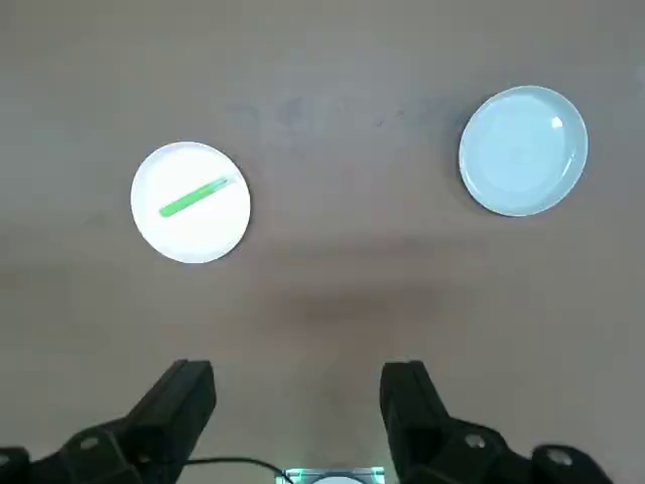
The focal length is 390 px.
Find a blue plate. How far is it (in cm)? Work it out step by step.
Pixel: (525, 141)
Edge pixels: (475, 198), (571, 103)
Size in pixels = √((571 − 475)² + (198 − 103)²) = 135 px
Physical size ≈ 18.6 cm
Depth = focal length × physical size ÷ size in pixels = 390 × 18.6 ÷ 135 = 53.7 cm
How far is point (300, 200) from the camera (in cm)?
60.3
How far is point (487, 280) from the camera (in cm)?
61.6
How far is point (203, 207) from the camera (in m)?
0.60
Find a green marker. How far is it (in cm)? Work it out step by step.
Pixel: (209, 189)
Edge pixels: (161, 214), (228, 178)
Size in pixels = √((228 − 161)² + (214 − 178)²) = 76 px
Physical size ≈ 12.0 cm
Depth = focal length × physical size ÷ size in pixels = 390 × 12.0 ÷ 76 = 61.6 cm
